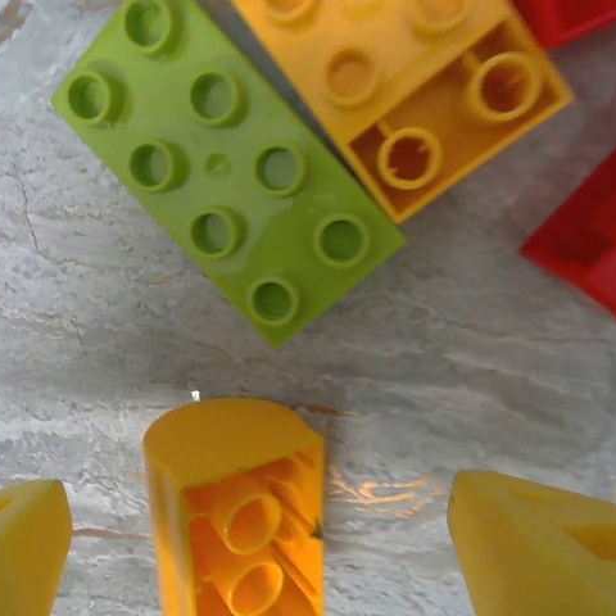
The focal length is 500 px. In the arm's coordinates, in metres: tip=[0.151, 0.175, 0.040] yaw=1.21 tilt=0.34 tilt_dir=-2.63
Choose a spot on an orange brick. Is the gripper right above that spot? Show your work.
Orange brick: at (404, 76)
Spot straight below the gripper: (265, 483)
Gap right in the image ≈ 0.023 m
Gap up in the image ≈ 0.073 m
Image right, in the arm's axes = (cos(yaw), sin(yaw)) = (cos(1.21), sin(1.21)) = (0.353, 0.936)
Image up, in the arm's axes = (-sin(yaw), cos(yaw)) = (-0.936, 0.353)
Move = gap right * image right + gap up * image up = 0.023 * (0.353, 0.936) + 0.073 * (-0.936, 0.353) = (-0.060, 0.047) m
New position = tip + move = (0.151, 0.175) + (-0.060, 0.047) = (0.091, 0.222) m
Length of the move = sqrt((-0.060)^2 + 0.047^2) = 0.076 m
Lined up (within 0.02 m)? 0.076 >= 0.02, so no
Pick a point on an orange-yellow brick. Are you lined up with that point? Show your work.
Orange-yellow brick: at (234, 507)
Spot straight below the gripper: (265, 483)
Gap right in the image ≈ -0.005 m
Gap up in the image ≈ -0.003 m
Image right, in the arm's axes = (cos(yaw), sin(yaw)) = (cos(1.21), sin(1.21)) = (0.353, 0.936)
Image up, in the arm's axes = (-sin(yaw), cos(yaw)) = (-0.936, 0.353)
Move = gap right * image right + gap up * image up = -0.005 * (0.353, 0.936) + (-0.003) * (-0.936, 0.353) = (0.001, -0.006) m
New position = tip + move = (0.151, 0.175) + (0.001, -0.006) = (0.152, 0.169) m
Length of the move = sqrt(0.001^2 + (-0.006)^2) = 0.006 m
Lined up (within 0.02 m)? 0.006 < 0.02, so yes
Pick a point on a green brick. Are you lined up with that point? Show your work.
Green brick: at (226, 161)
Spot straight below the gripper: (265, 483)
Gap right in the image ≈ -0.006 m
Gap up in the image ≈ 0.062 m
Image right, in the arm's axes = (cos(yaw), sin(yaw)) = (cos(1.21), sin(1.21)) = (0.353, 0.936)
Image up, in the arm's axes = (-sin(yaw), cos(yaw)) = (-0.936, 0.353)
Move = gap right * image right + gap up * image up = -0.006 * (0.353, 0.936) + 0.062 * (-0.936, 0.353) = (-0.060, 0.016) m
New position = tip + move = (0.151, 0.175) + (-0.060, 0.016) = (0.091, 0.191) m
Length of the move = sqrt((-0.060)^2 + 0.016^2) = 0.062 m
Lined up (within 0.02 m)? 0.062 >= 0.02, so no
